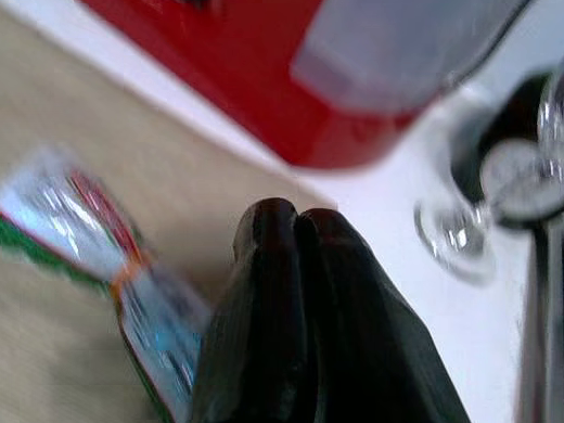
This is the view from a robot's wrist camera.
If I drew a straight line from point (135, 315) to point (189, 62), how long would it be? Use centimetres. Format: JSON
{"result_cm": 16.7}
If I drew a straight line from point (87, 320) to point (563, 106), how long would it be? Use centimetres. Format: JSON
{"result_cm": 25.7}
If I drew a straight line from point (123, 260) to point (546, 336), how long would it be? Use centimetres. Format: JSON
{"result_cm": 24.9}
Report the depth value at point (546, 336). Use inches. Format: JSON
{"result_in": 10.6}
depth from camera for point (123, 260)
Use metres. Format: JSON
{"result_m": 0.154}
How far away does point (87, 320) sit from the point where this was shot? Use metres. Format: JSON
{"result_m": 0.157}
